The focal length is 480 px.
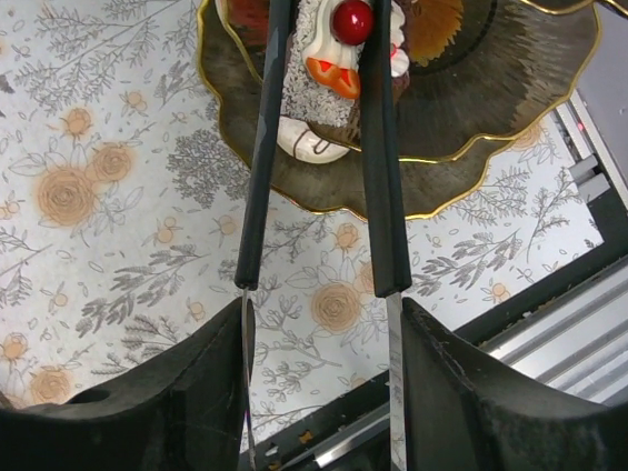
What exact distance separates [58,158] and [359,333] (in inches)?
10.40

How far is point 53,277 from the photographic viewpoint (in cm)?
35.8

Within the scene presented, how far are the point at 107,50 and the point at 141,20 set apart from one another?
3.5cm

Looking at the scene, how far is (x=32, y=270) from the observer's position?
1.171ft

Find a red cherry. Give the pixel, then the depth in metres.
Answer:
(354, 22), 0.146 metres

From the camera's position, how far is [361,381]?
377 millimetres

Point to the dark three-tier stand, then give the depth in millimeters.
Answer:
(518, 99), 246 millimeters

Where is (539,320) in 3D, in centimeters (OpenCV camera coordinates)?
(19.1, 7.2, 39.7)

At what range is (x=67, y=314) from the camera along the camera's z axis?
1.173ft

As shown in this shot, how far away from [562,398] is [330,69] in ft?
0.377

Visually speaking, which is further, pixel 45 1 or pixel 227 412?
pixel 45 1

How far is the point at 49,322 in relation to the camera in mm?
356

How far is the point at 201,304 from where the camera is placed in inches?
14.48

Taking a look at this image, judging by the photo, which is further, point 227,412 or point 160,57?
point 160,57

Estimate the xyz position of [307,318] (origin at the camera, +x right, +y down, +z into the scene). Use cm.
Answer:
(-0.5, 6.5, 37.5)

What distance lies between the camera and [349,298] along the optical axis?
379 millimetres

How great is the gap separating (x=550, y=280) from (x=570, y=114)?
0.499 feet

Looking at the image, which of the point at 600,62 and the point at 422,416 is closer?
the point at 422,416

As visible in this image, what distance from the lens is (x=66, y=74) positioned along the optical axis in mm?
366
